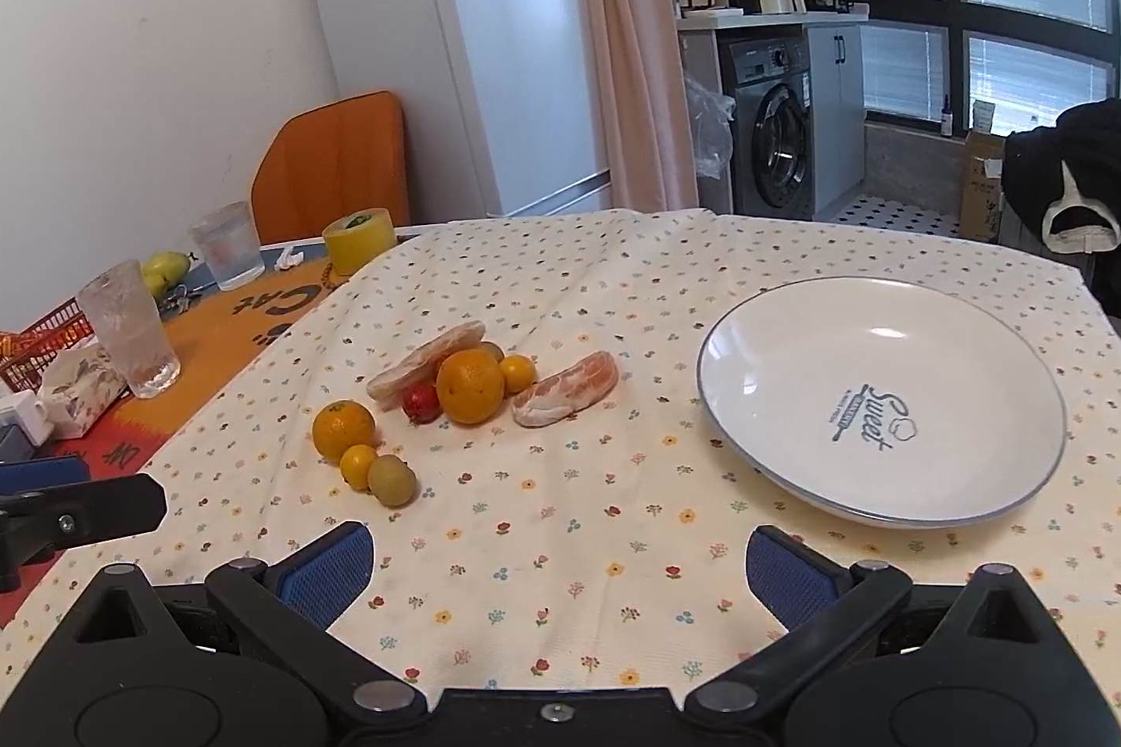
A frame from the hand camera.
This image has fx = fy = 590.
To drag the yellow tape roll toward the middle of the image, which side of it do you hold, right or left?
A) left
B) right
B
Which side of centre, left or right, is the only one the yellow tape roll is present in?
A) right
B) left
B
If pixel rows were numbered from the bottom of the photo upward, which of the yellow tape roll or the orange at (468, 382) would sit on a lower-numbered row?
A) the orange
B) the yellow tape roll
A
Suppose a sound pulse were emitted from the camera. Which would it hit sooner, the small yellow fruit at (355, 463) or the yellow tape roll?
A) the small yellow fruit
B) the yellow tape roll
A
